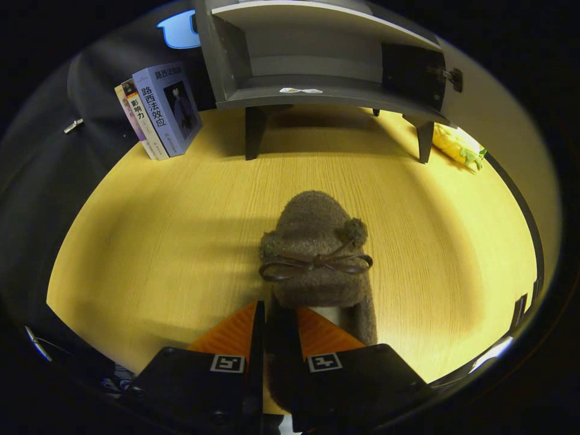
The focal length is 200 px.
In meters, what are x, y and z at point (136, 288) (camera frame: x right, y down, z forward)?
(-0.191, 0.101, 0.177)

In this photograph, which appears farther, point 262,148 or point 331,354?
point 262,148

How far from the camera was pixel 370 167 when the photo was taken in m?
0.290

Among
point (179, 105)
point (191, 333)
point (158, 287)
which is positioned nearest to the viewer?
point (191, 333)

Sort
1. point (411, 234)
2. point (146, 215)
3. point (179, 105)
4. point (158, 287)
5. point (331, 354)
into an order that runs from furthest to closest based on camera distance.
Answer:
point (179, 105) > point (146, 215) > point (411, 234) > point (158, 287) > point (331, 354)

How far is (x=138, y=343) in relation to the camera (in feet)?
0.427

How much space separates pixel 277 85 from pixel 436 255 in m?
0.361

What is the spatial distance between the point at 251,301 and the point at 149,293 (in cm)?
12.9

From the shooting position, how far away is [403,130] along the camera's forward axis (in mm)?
388

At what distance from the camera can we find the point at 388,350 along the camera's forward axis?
61 millimetres

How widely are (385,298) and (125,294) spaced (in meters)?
0.309

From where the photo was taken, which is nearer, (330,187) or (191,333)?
(191,333)

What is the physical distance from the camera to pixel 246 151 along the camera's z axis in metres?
0.305

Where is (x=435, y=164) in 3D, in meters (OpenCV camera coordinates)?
(0.297, -0.126, 0.306)

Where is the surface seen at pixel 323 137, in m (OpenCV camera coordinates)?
(0.066, -0.175, 0.347)

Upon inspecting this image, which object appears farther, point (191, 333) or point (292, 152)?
point (292, 152)

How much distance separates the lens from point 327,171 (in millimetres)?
284

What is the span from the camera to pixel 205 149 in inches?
13.90

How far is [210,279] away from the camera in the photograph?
7.53 inches

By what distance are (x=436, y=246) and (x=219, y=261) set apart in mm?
266

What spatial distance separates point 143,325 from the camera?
5.84 inches

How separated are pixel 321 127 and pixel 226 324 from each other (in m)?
0.417

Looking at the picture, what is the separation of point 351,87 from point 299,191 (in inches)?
9.16
